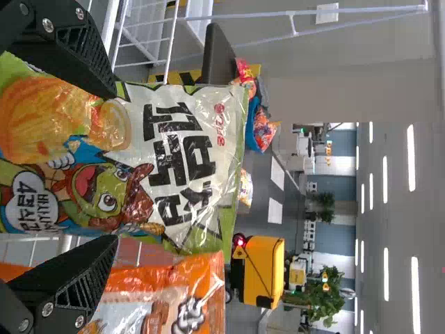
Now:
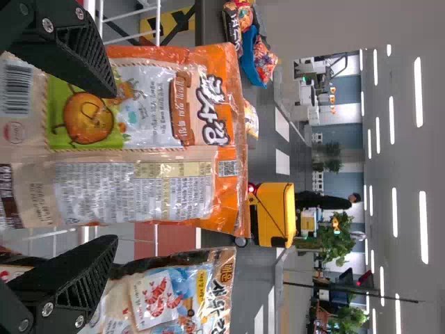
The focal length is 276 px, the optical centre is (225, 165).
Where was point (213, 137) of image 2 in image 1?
out of view
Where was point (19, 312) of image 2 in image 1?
on the gripper
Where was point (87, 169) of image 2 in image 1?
out of view
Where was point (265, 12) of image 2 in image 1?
[268, 85]
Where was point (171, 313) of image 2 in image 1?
out of view
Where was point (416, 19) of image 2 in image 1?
[409, 104]
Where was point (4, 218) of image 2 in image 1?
out of view
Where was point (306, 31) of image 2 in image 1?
[307, 102]
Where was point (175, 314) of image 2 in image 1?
out of view
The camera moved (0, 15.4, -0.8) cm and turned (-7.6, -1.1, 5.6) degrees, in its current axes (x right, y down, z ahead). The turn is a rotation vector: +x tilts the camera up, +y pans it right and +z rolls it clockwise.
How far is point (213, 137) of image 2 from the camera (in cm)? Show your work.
Same point in image 1: out of view, so can't triangulate
Depth ≈ 21.9 cm
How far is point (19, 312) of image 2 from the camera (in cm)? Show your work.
Same point in image 1: it moves with the camera, so can't triangulate
Depth ≈ 8.2 cm
